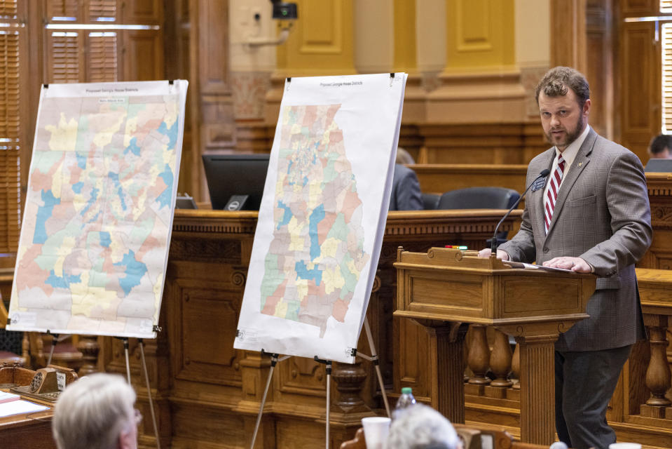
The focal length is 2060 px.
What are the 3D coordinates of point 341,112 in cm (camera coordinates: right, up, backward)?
(2, 43, -790)

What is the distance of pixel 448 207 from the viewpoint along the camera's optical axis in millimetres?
11633

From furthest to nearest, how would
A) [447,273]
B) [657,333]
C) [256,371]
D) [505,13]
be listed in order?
[505,13] → [256,371] → [657,333] → [447,273]

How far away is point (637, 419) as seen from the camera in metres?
7.70

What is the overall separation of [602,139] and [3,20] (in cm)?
881

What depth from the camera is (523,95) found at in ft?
55.3

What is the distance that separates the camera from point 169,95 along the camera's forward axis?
8.91m

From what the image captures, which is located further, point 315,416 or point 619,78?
point 619,78

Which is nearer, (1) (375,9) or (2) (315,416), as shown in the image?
(2) (315,416)

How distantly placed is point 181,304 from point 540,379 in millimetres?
3846

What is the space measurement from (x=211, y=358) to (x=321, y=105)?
186 cm

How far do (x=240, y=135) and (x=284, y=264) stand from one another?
29.4 ft

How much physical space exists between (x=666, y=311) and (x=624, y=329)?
1.37m

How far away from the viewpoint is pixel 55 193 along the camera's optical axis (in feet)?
30.5

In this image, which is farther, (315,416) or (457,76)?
(457,76)

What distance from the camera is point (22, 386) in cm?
704

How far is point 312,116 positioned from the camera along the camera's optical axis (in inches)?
319

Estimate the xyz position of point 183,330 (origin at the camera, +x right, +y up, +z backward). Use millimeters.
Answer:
(-716, -495, -9664)

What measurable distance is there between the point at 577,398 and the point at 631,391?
5.79 ft

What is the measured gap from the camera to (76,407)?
13.9 feet

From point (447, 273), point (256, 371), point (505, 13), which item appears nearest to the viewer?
point (447, 273)

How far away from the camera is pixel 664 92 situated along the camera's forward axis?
17687mm

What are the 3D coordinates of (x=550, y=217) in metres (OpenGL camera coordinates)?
(0.66, 0.02, -6.30)
